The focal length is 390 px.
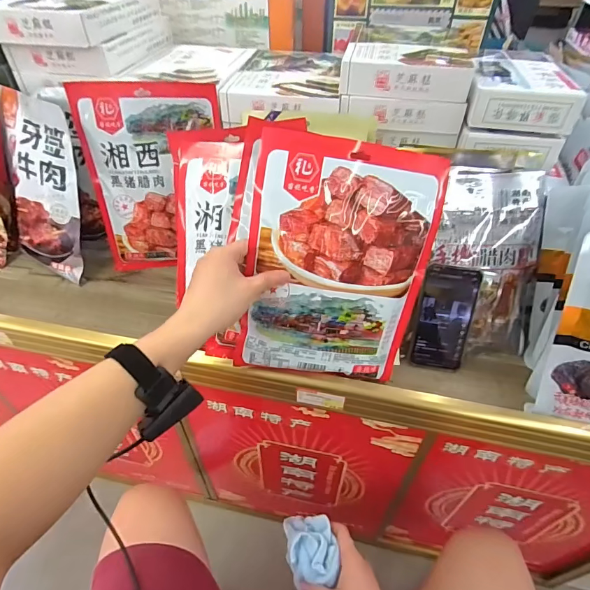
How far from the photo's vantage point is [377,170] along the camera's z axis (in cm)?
44.3

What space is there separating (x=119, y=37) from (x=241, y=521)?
1133 millimetres

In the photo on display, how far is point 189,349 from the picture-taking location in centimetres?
40.3

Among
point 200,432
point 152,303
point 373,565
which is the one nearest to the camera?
point 152,303

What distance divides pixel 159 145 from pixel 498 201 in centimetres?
51.8

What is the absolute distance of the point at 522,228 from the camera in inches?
21.15

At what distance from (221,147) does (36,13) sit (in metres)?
0.336

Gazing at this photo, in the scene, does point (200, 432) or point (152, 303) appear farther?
point (200, 432)

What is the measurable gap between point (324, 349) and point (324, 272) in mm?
109

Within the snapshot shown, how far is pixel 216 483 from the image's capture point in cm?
108.4

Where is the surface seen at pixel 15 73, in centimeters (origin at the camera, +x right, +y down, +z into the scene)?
(-46.2, -36.5, 64.6)

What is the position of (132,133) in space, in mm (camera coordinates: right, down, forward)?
(-255, -253, 615)

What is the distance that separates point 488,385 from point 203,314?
42.3 centimetres

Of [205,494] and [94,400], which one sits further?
[205,494]

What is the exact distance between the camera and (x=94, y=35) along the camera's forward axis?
1.916ft

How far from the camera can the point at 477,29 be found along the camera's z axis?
723 mm

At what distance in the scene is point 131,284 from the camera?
2.358 feet

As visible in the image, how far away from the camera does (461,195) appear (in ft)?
1.807

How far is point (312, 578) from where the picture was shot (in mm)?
496

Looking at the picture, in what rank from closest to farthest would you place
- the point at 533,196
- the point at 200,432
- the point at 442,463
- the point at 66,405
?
1. the point at 66,405
2. the point at 533,196
3. the point at 442,463
4. the point at 200,432

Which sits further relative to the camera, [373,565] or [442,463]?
[373,565]

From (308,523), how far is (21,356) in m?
0.601

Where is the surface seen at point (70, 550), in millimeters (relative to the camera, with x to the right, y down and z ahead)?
(-521, 594, 910)
